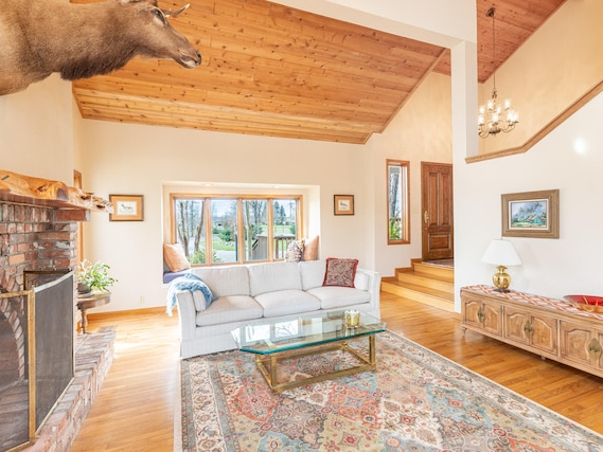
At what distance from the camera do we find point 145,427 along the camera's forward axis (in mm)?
2066

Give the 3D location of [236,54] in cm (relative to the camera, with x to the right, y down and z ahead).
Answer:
(-84, -222, 401)

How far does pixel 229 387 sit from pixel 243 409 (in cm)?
33

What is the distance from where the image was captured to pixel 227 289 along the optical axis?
373 centimetres

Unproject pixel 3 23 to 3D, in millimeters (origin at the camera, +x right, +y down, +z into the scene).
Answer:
(-1353, -919, 1413)

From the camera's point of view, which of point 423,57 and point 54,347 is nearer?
point 54,347

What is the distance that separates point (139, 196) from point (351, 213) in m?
3.72

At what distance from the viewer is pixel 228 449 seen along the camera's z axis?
182 cm

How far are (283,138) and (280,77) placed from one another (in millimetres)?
1232

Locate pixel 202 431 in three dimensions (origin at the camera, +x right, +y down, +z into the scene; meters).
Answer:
(-0.63, 1.31, 1.98)

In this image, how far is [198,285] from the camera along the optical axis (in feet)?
10.5

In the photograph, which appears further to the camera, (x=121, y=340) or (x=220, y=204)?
(x=220, y=204)

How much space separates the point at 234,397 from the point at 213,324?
35.7 inches

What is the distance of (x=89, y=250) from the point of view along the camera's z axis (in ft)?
14.4

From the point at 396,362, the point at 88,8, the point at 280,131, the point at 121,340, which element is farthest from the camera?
the point at 280,131

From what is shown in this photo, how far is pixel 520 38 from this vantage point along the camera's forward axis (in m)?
5.81

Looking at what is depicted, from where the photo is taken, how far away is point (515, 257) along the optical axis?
3.20m

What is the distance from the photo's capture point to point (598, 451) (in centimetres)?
176

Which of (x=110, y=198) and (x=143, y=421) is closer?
(x=143, y=421)

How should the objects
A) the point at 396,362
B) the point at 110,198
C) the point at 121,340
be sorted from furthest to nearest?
1. the point at 110,198
2. the point at 121,340
3. the point at 396,362

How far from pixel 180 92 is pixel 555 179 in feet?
15.0

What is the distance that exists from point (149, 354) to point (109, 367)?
1.34 feet

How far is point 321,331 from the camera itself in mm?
2704
